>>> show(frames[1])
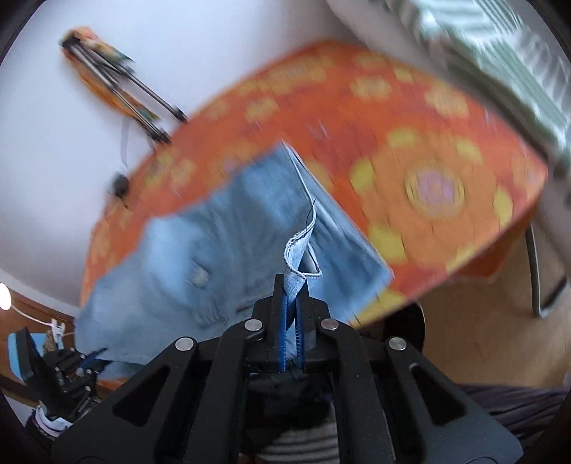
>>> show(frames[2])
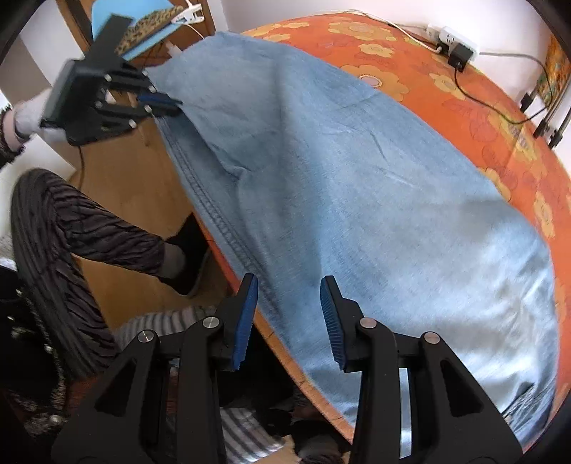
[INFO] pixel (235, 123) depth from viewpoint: 8.6 inches
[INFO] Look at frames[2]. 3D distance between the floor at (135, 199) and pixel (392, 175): 32.6 inches
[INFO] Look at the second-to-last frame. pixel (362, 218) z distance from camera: 7.9 inches
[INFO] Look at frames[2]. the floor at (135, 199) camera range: 26.8 inches
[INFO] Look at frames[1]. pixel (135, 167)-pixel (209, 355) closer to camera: Pixel (209, 355)
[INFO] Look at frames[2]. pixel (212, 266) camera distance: 22.1 inches
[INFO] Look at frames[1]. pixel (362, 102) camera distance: 10.8 inches
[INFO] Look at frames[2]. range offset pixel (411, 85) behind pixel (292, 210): 2.8 inches
